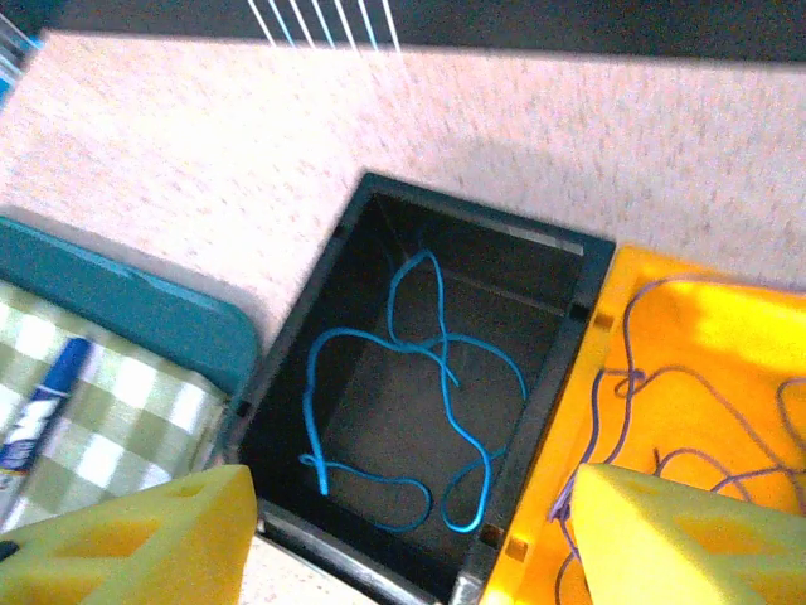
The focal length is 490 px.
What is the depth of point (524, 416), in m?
0.18
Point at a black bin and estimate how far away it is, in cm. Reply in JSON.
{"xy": [466, 218], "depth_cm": 21.5}
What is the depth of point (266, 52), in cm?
39.6
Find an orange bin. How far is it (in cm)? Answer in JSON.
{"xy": [705, 328], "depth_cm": 21.0}
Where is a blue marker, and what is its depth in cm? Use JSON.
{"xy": [44, 403], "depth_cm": 29.9}
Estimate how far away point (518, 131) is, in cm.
31.8
